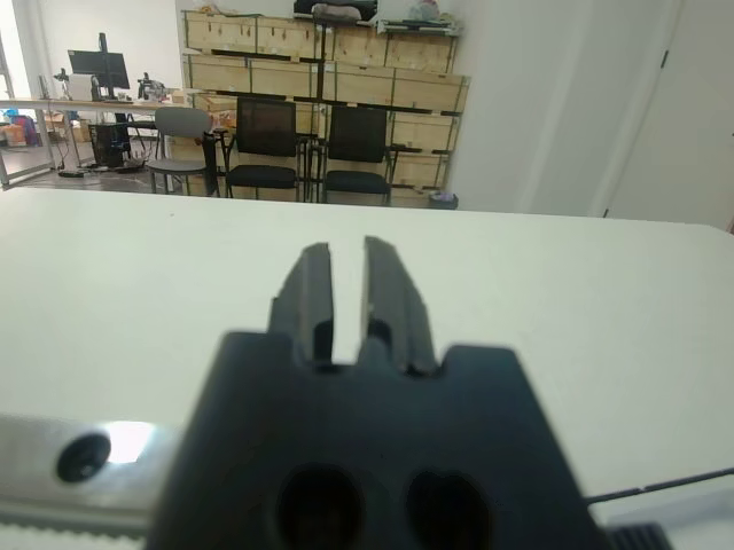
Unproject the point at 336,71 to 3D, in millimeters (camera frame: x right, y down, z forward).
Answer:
(-68, -1363, 2244)

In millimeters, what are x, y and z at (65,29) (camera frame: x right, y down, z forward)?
(-2515, -2220, 2919)

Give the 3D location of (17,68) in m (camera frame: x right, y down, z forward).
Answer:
(-2.867, -1.821, 2.816)

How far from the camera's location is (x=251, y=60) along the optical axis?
227.1 cm

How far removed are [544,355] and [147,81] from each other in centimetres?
353.2

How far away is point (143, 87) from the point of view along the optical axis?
280.4 centimetres

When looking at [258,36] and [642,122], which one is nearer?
[642,122]

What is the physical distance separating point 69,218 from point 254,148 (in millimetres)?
1914

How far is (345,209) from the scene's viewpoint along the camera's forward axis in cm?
60.8

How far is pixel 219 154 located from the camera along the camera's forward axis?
2.22m

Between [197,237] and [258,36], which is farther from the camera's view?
[258,36]

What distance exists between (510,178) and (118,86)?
3.17m

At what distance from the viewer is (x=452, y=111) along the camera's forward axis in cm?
235.4

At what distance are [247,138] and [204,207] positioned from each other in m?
1.86

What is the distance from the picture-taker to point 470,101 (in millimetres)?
2291

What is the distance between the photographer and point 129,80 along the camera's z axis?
2805 mm

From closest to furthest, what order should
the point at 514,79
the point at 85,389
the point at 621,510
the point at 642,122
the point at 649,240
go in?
the point at 621,510
the point at 85,389
the point at 649,240
the point at 642,122
the point at 514,79

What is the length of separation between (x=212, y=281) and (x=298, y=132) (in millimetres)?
2279

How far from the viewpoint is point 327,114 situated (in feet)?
7.59

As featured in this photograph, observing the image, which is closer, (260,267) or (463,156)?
(260,267)

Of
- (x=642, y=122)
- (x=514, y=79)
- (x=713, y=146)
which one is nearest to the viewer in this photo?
(x=713, y=146)

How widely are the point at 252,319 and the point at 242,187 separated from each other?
2134 millimetres

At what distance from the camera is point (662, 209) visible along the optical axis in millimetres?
1556
